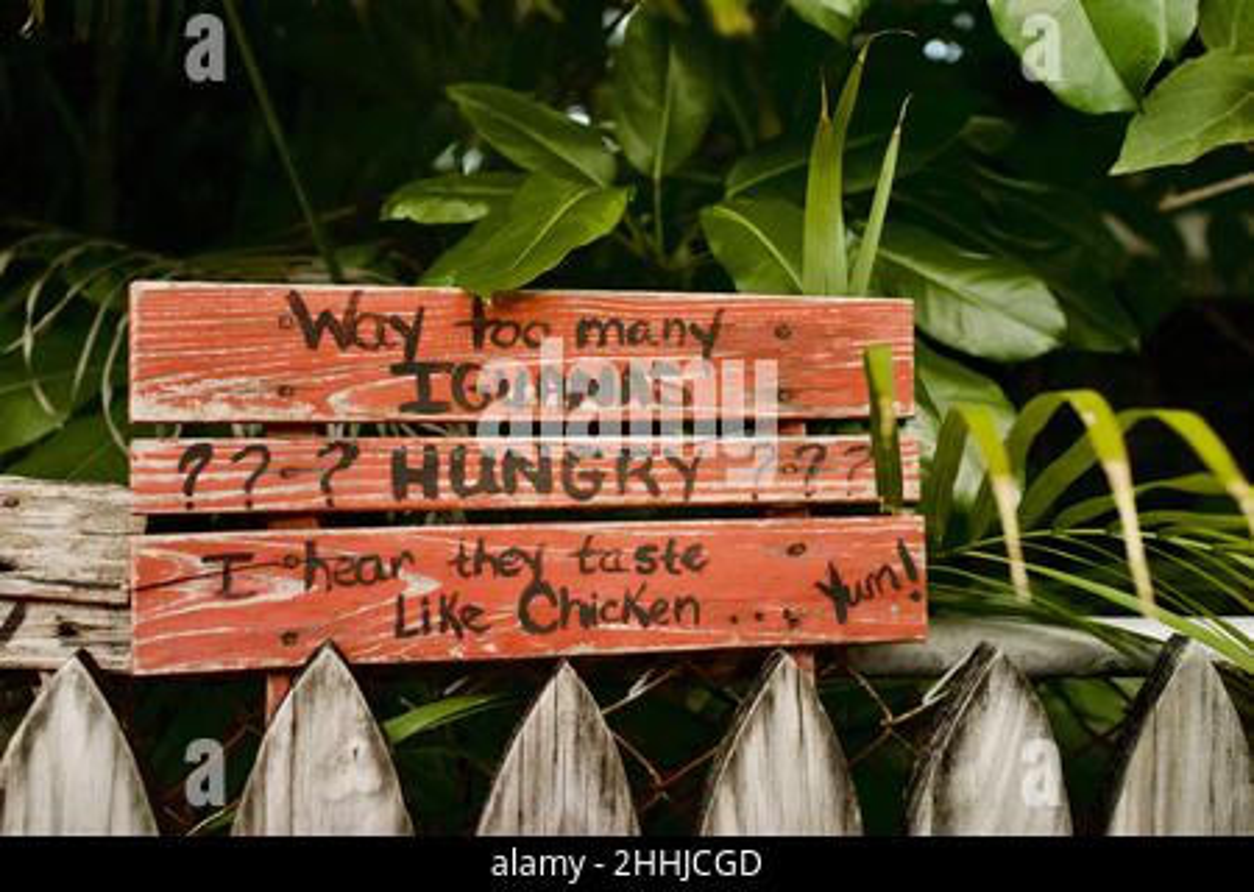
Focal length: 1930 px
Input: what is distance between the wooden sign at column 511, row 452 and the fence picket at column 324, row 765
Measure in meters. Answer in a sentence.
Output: Measured point to point, the wooden sign at column 511, row 452 and the fence picket at column 324, row 765 are 0.209 m apart.
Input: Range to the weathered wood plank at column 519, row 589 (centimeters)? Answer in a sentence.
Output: The camera sees the weathered wood plank at column 519, row 589 at a depth of 113.1 cm.
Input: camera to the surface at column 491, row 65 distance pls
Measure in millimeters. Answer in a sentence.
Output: Seen from the camera, the surface at column 491, row 65 lies at a depth of 1699 mm.
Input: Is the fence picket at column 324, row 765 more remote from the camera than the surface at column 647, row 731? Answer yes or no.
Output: no
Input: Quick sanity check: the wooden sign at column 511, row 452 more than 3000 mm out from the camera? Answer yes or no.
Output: no
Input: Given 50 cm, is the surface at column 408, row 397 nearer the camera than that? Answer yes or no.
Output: no
